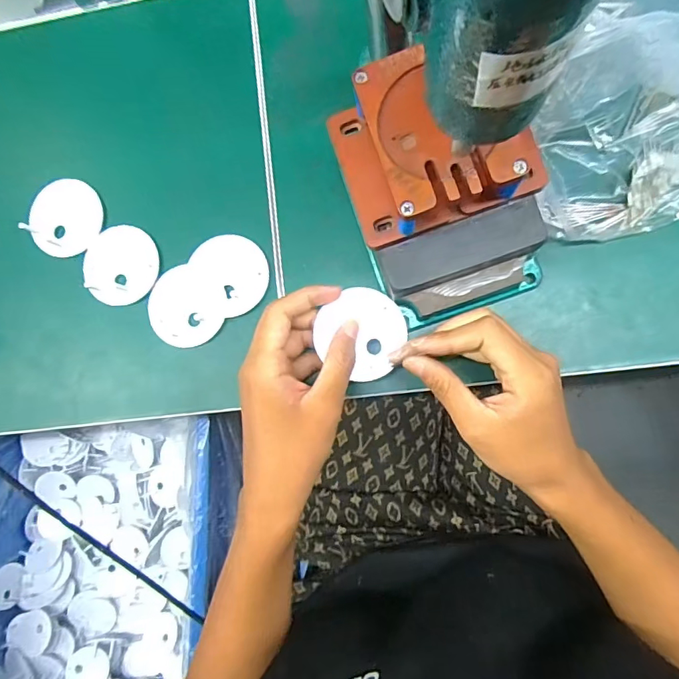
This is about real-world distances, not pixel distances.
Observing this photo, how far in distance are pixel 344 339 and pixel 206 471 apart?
30.3 cm

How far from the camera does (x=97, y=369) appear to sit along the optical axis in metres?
0.377

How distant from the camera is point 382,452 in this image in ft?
1.513

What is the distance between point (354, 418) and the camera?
1.526ft

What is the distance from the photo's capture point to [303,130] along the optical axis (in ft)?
1.206

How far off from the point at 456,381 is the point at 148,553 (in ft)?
2.076

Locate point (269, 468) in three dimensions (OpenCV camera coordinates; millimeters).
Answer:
(-43, 79, 288)

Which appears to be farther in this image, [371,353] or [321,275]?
[321,275]

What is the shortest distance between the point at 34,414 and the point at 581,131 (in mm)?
472

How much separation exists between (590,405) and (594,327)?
2.493 feet

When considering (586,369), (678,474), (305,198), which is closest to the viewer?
(586,369)

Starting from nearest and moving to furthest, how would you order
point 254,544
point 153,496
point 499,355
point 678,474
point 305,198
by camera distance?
1. point 499,355
2. point 254,544
3. point 305,198
4. point 153,496
5. point 678,474

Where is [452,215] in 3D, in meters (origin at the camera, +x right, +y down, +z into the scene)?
(0.067, -0.074, 0.281)

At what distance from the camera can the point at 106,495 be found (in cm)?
76.8

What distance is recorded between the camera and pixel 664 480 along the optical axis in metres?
0.951

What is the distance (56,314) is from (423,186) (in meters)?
0.309

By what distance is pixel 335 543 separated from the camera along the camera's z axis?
1.502 ft

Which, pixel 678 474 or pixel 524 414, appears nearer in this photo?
pixel 524 414

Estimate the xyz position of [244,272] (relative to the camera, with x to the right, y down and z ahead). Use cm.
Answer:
(-7.2, -5.1, 35.9)

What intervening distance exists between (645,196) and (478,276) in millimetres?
126

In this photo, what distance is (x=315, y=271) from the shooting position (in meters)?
0.365

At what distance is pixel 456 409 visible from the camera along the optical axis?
292 mm
